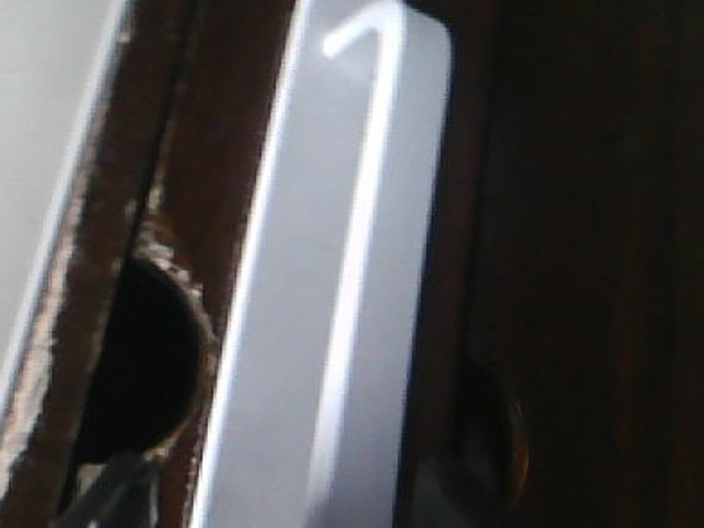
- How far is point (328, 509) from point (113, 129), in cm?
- roughly 8.4 cm
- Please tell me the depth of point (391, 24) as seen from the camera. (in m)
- Close to 0.174 m.
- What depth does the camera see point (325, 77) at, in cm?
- 18.2 cm from the camera.
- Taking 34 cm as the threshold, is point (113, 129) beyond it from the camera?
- no
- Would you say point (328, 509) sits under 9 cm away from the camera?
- no
